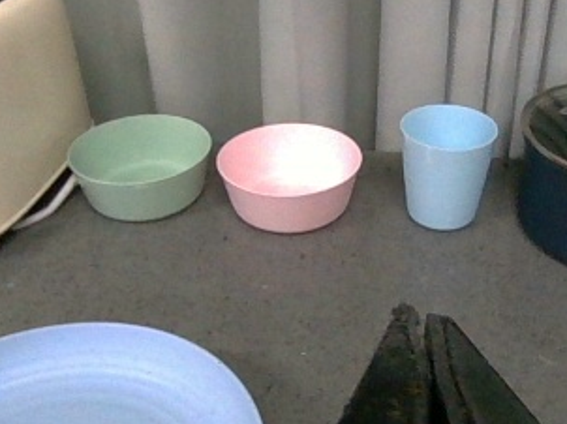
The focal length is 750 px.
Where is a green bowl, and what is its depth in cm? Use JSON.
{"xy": [137, 166], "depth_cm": 66.2}
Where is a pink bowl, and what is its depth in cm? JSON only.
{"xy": [288, 175], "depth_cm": 64.9}
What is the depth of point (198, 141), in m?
0.654
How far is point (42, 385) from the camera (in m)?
0.427
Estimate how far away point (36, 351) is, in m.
0.432
